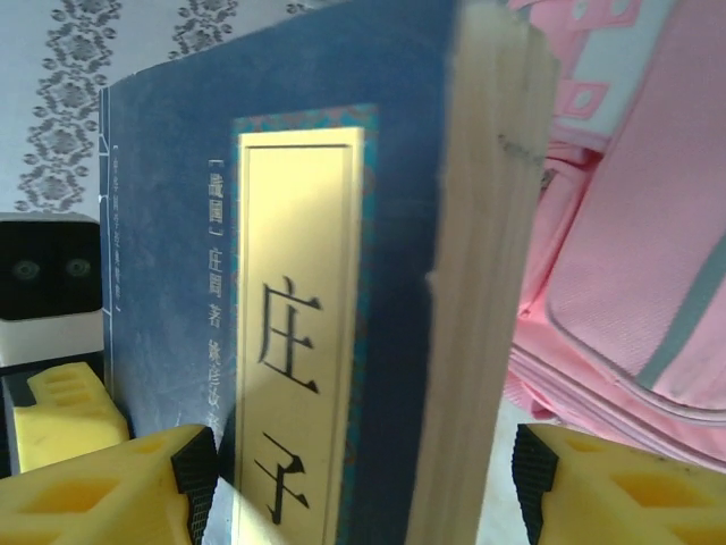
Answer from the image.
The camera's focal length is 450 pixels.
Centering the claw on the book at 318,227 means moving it 0 inches left and 2 inches up.
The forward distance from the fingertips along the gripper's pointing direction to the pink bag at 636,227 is 6 inches.
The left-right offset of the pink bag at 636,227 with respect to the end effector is 6 inches right.
